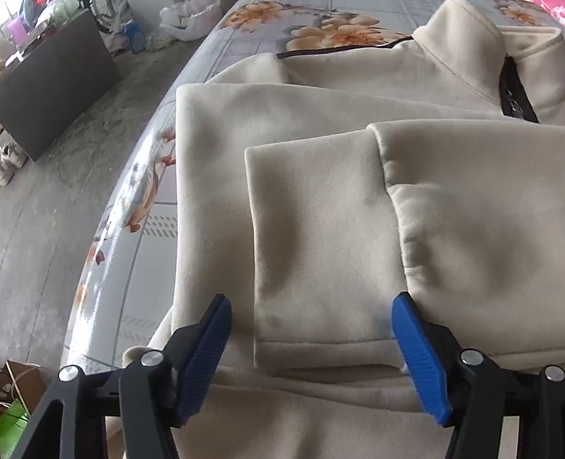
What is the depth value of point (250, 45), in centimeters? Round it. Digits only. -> 26
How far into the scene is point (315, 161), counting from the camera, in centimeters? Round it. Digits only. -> 15
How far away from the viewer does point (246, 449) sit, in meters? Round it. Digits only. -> 0.10
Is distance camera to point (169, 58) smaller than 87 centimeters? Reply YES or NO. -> NO
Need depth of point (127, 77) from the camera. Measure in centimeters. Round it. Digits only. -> 114
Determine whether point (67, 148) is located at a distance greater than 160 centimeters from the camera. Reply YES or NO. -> NO
